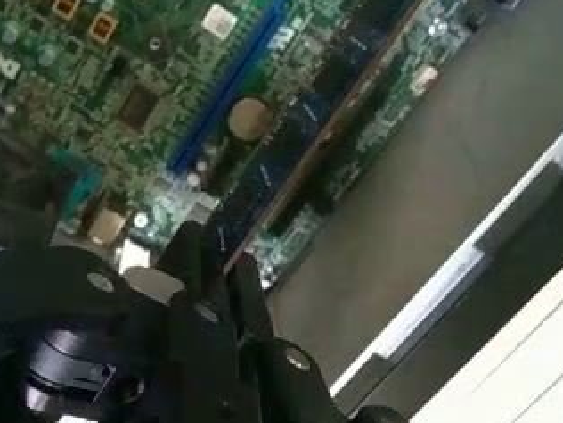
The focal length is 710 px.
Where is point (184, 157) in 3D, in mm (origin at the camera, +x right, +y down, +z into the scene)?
(-48, -26, 346)

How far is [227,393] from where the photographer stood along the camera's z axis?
0.09 metres

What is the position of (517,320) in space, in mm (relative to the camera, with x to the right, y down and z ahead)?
(72, 34, 226)

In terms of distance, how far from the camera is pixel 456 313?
0.22 m

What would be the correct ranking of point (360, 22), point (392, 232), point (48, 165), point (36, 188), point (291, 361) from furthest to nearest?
point (392, 232)
point (48, 165)
point (36, 188)
point (360, 22)
point (291, 361)

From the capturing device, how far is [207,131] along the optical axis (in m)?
0.35

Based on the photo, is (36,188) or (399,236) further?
(399,236)

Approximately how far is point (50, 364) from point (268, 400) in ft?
0.11

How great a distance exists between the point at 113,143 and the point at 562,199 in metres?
0.21

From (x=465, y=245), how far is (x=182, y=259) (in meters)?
0.11

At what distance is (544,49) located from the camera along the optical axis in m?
0.29

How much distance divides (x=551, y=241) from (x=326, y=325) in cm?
12.5

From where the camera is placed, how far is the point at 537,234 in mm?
215

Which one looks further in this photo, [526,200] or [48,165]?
[48,165]

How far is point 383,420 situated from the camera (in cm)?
12.1

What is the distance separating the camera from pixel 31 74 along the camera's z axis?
1.082 ft

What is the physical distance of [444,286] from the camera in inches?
8.79

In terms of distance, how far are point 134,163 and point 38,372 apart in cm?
26.0

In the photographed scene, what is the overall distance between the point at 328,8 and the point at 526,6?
83 millimetres

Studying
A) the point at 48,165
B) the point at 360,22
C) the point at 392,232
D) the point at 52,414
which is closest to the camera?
the point at 52,414

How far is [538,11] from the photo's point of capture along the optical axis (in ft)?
1.03

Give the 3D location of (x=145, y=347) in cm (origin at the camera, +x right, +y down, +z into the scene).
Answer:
(-2.2, 2.2, 11.1)
